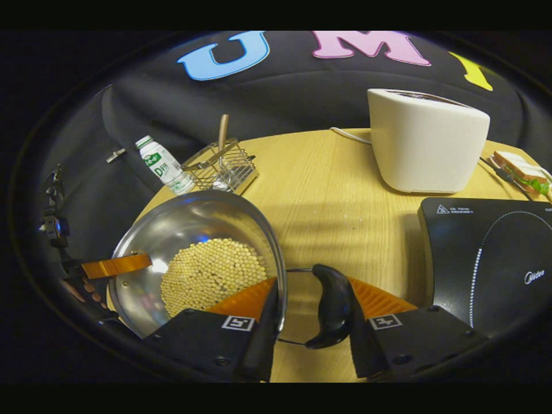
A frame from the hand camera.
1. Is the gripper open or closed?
It is open
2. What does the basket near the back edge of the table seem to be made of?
Metal wire
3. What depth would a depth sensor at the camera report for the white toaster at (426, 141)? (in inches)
around 4.4 inches
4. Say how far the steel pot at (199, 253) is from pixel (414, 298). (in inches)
around 10.7 inches
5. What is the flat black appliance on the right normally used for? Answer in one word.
Cooking
